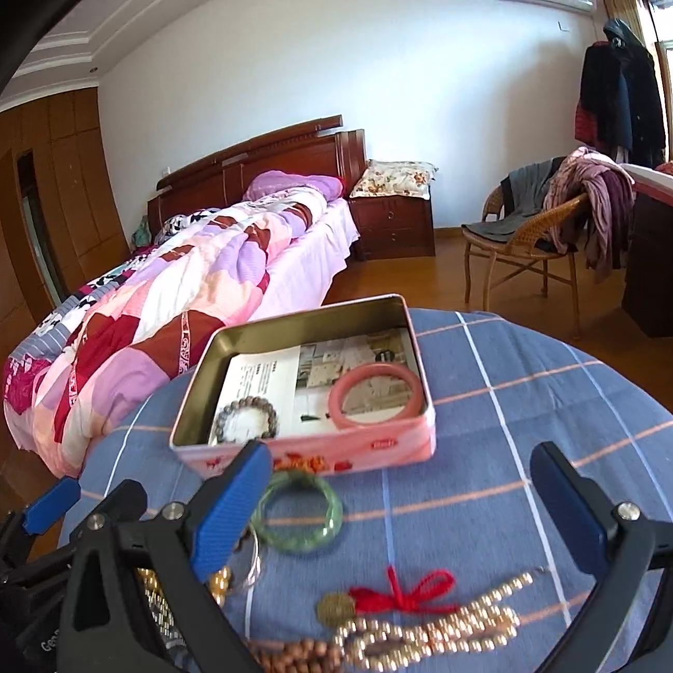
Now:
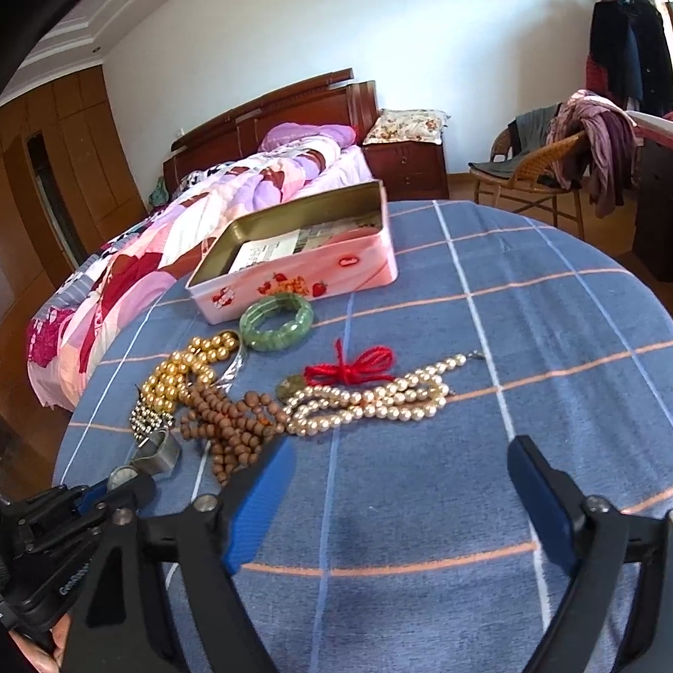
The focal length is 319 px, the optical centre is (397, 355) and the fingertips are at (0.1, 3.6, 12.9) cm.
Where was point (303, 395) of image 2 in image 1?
[355, 626]
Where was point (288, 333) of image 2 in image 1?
[317, 541]
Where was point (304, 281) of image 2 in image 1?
[325, 460]
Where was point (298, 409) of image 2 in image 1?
[352, 641]
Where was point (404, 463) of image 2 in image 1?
out of view
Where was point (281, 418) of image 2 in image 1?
[335, 652]
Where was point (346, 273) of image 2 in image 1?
[379, 453]
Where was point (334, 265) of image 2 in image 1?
[365, 447]
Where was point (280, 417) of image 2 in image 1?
[333, 652]
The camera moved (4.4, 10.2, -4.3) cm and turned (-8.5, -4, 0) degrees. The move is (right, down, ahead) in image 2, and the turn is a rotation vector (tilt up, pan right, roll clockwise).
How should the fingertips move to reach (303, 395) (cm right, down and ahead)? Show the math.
Match in image 1: (355, 626)
Lens distortion: too large to triangulate
Depth ≈ 18.8 cm
Right of the camera ≈ -5.7 cm
Down from the camera ≈ 2.5 cm
Offset = (right, down, depth) − fingertips = (-5.7, 2.5, 18.8) − (0.1, 3.6, 12.9) = (-5.8, -1.1, 5.9) cm
Between the fingers? no
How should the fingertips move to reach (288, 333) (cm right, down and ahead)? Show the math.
Match in image 1: (317, 541)
Lens distortion: too large to triangulate
Depth ≈ 22.5 cm
Right of the camera ≈ -8.0 cm
Down from the camera ≈ -1.6 cm
Offset = (right, down, depth) − fingertips = (-8.0, -1.6, 22.5) − (0.1, 3.6, 12.9) = (-8.1, -5.2, 9.6) cm
Between the fingers? no
